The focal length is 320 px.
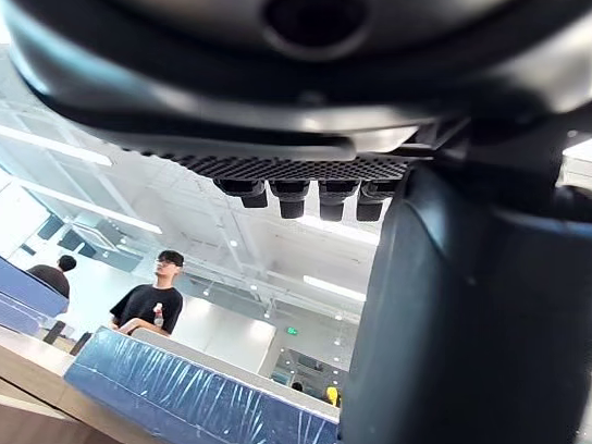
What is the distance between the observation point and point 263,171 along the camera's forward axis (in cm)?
8.1

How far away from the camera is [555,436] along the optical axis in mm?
36

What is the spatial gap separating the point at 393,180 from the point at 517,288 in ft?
0.170

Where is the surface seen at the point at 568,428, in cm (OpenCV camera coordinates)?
(3.3, 2.5, 3.6)

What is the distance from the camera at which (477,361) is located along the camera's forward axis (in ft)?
0.129

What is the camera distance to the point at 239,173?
3.29 inches

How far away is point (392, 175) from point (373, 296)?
0.037 meters

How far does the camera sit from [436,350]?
0.042 m

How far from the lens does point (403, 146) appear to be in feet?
0.182

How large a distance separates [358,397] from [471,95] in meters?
0.050

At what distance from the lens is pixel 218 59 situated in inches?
1.70

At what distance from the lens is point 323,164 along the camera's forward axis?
0.238 ft

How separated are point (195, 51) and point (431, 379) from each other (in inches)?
2.07

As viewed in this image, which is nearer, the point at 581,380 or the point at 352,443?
the point at 581,380

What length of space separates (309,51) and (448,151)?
2.4cm

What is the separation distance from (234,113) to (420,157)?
3.1 cm

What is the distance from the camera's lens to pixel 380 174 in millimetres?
79

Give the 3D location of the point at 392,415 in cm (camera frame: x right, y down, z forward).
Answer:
(1.4, 2.9, 4.6)

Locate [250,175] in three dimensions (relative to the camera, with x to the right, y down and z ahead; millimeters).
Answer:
(-12, -12, 87)
